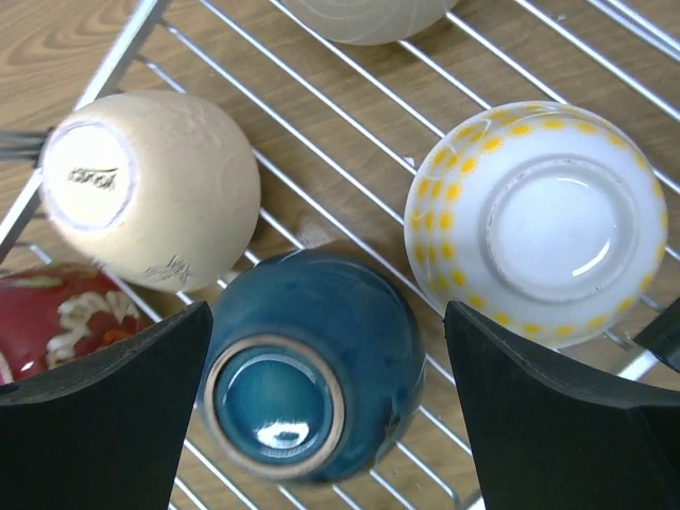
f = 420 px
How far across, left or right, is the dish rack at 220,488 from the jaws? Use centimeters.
left: 8.4
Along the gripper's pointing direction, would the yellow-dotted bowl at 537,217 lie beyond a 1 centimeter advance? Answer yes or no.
Yes.
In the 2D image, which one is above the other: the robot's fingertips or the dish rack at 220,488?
The robot's fingertips.
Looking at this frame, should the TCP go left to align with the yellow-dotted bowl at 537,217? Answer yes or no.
No.
